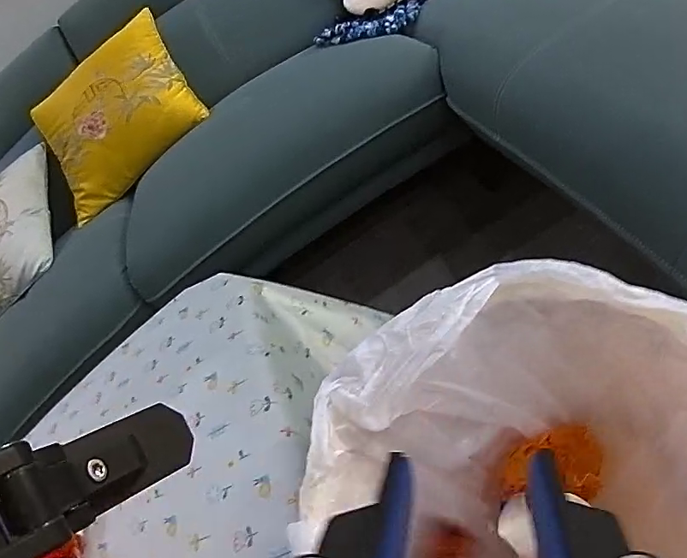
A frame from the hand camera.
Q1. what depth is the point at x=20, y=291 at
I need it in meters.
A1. approximately 1.153 m

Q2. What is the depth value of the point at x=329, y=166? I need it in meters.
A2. approximately 0.938 m

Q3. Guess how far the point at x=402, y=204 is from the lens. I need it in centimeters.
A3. approximately 127.5 cm

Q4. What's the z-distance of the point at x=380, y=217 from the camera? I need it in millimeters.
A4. approximately 1280 mm

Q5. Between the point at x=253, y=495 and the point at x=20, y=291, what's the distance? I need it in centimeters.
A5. approximately 110.6 cm

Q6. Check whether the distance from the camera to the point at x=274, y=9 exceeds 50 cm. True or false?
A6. true

